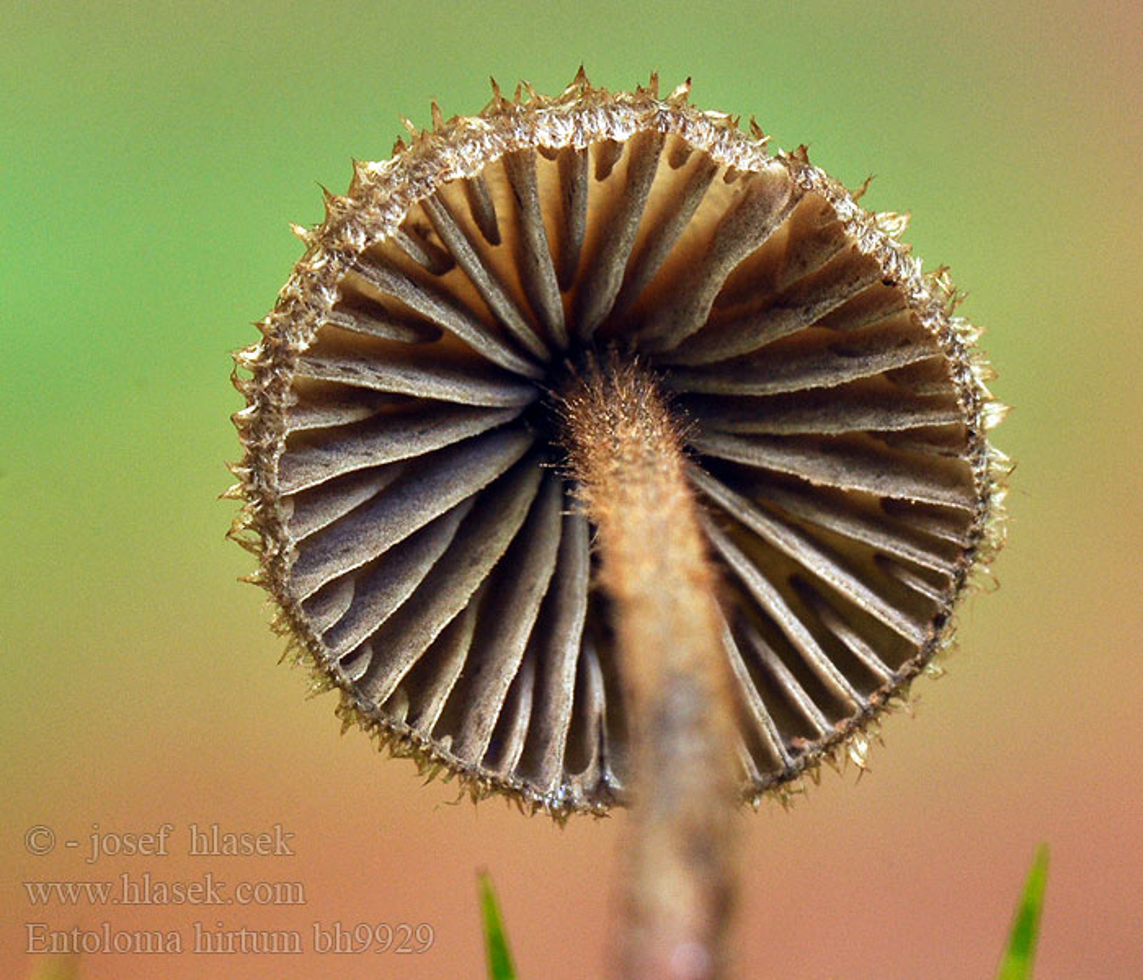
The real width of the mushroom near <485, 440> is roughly 2 cm.
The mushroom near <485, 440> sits 4 cm from the camera.
